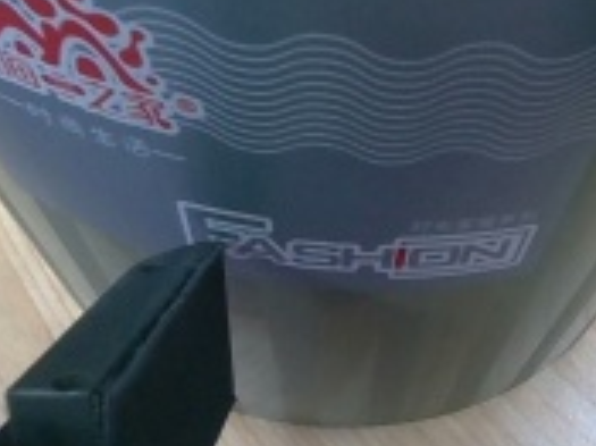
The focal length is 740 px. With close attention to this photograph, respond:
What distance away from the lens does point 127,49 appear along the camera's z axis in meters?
0.086

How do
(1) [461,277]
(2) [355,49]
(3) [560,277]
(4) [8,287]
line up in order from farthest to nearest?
(4) [8,287] → (3) [560,277] → (1) [461,277] → (2) [355,49]

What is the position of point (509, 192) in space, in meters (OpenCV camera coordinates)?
(0.029, -0.004, 0.097)

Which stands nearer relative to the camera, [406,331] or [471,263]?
[471,263]

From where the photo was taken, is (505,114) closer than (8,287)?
Yes

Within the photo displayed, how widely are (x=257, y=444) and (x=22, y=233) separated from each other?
8.3cm

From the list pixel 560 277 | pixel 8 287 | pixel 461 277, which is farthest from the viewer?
pixel 8 287

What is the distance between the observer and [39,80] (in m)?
0.096

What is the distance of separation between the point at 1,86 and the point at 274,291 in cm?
4.3

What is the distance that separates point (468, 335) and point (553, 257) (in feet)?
0.116

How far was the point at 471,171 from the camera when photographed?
93 millimetres

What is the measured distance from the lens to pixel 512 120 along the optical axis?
0.285ft

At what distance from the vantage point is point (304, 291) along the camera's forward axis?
0.325 feet

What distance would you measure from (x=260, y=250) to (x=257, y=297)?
12 mm

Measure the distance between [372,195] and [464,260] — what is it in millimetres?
20

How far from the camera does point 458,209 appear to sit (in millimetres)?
100

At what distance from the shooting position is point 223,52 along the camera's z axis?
8.2 centimetres

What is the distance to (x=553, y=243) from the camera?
98 mm

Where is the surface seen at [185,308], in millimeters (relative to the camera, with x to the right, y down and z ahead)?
(-12, 9, 82)

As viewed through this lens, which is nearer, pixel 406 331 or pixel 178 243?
pixel 178 243

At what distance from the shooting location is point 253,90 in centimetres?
8.6

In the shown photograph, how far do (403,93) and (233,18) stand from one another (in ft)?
0.066

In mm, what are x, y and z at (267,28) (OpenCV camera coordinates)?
(-3, -20, 79)
